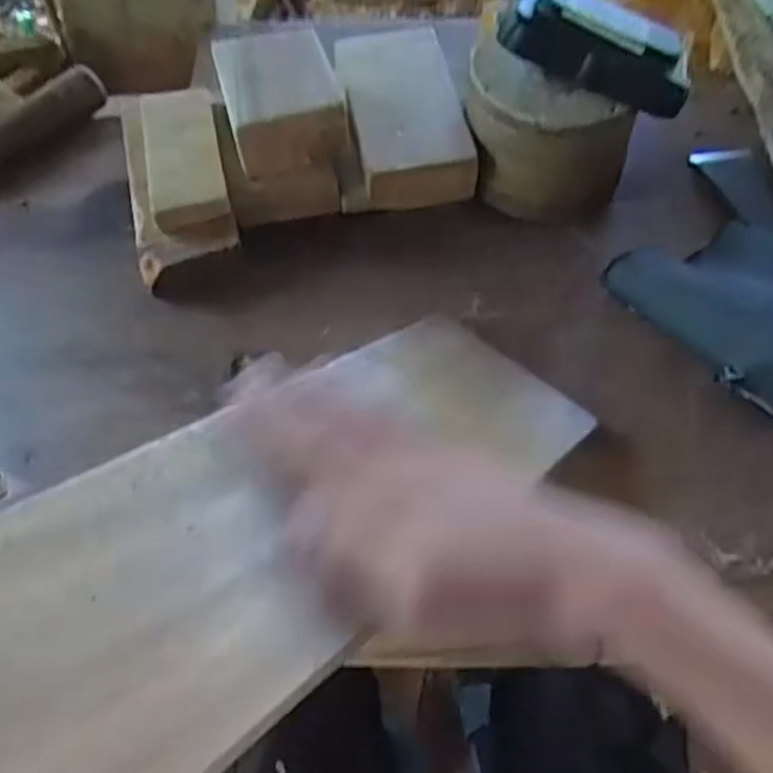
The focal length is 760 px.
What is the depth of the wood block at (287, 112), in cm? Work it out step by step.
Endpoints: (266, 33), (303, 169)
Physical span ≈ 8.1 cm
Apparent span = √((303 - 266)² + (169 - 33)²) = 141 px
Distance = focal length × physical span / apparent span = 760 × 8.1 / 141 = 43.7 cm
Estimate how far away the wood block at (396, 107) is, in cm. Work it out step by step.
Endpoints: (389, 31), (427, 206)
Physical span ≈ 11.3 cm
Apparent span = √((427 - 389)² + (206 - 31)²) = 179 px
Distance = focal length × physical span / apparent span = 760 × 11.3 / 179 = 48.0 cm
